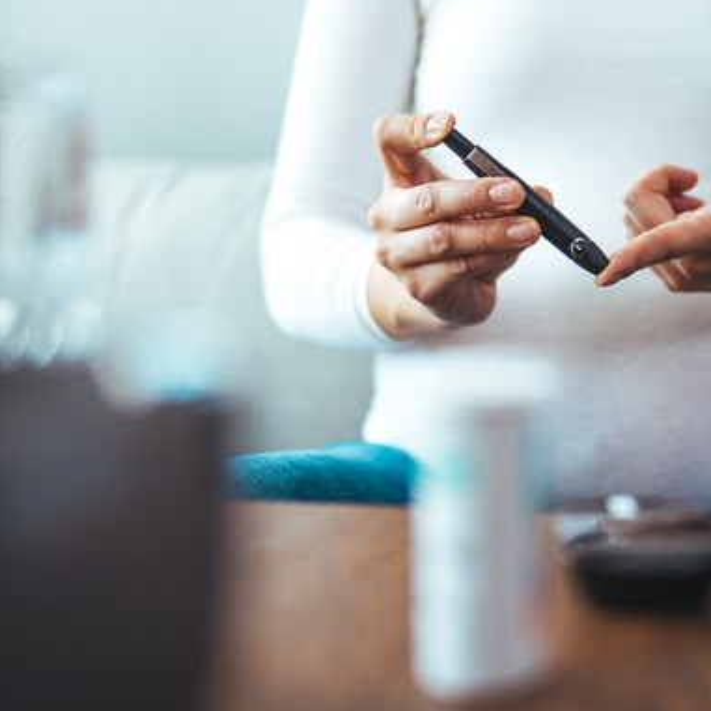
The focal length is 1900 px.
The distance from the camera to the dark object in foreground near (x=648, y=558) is 72 centimeters.
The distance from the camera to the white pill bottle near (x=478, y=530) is 65 centimeters.
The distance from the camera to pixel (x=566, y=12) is 120 centimeters.
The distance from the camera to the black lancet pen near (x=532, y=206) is 101 centimeters.
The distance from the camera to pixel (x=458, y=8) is 124 centimeters.
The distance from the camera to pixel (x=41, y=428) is 62 centimeters.
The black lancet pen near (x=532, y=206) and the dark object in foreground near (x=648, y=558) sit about 33 centimeters from each other.
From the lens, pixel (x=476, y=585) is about 65 centimeters away.
